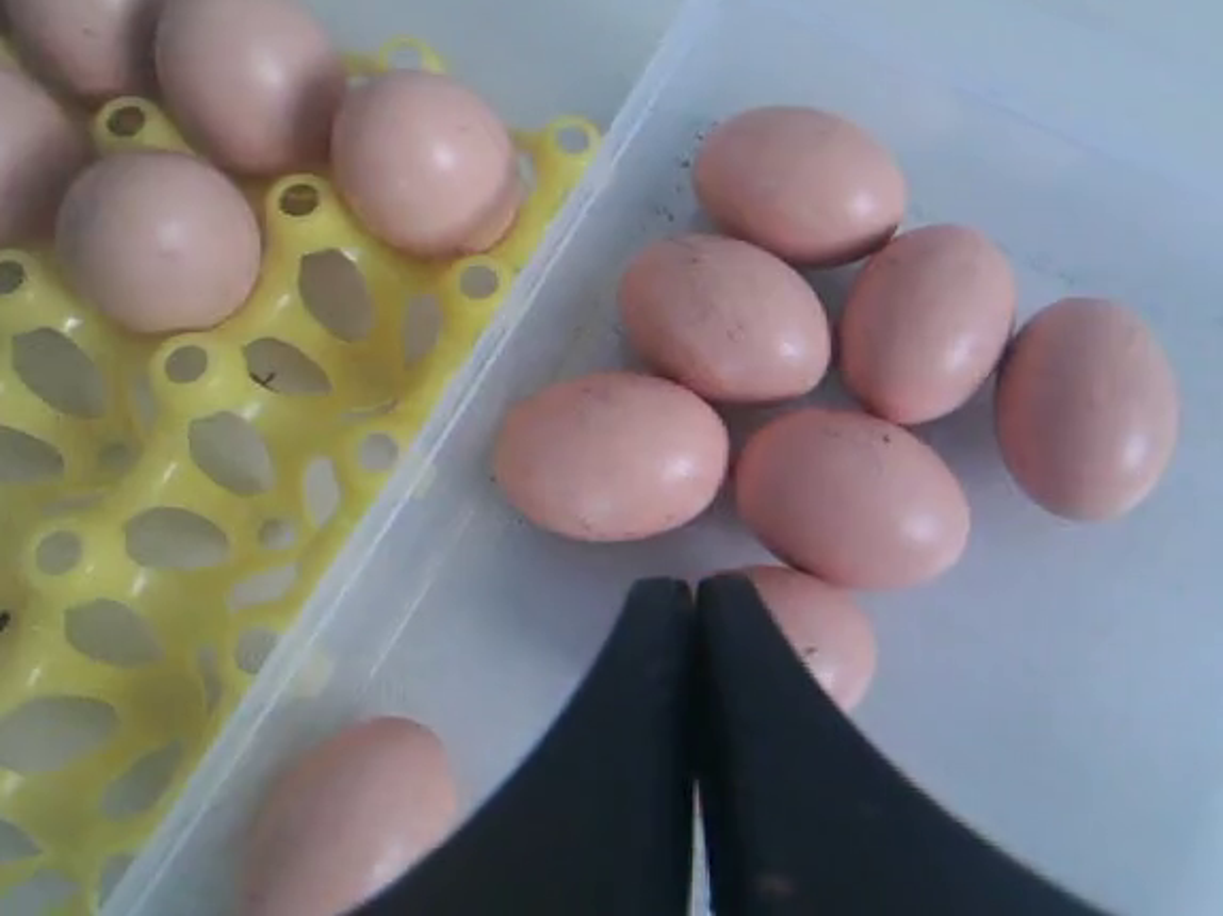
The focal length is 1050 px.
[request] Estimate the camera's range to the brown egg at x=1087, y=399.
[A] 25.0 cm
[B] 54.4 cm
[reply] A
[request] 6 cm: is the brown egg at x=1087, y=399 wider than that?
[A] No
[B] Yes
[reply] A
